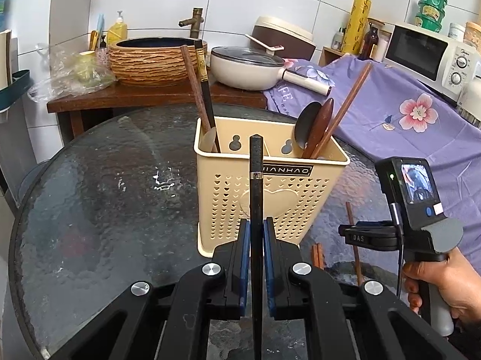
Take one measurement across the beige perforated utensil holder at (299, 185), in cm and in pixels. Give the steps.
Physical span ≈ 13.1 cm
Edge pixels: (197, 187), (335, 182)
Span in the image = √((335 - 197)² + (187 - 182)²) = 138 px
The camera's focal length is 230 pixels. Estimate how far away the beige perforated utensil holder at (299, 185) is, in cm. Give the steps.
Distance from the camera = focal length · physical span / span in the image = 230 · 13.1 / 138 = 21.8 cm
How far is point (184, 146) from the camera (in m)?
0.460
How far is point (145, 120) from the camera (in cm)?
52.2
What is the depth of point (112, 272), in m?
0.215
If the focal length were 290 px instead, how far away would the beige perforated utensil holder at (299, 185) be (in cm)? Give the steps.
Distance from the camera = focal length · physical span / span in the image = 290 · 13.1 / 138 = 27.5 cm
